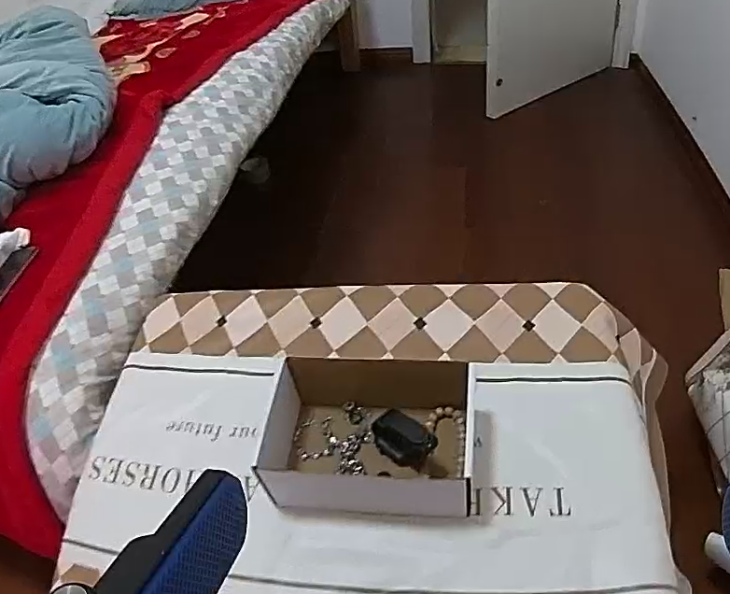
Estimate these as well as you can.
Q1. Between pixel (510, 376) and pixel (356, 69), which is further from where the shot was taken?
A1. Pixel (356, 69).

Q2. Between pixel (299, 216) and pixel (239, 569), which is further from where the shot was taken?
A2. Pixel (299, 216).

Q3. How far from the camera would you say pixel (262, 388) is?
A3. 61.0cm.

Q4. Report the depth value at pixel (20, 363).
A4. 61.8cm.

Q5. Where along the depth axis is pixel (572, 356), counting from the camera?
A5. 58.4cm.

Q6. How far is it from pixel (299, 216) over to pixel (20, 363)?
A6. 107.6cm.

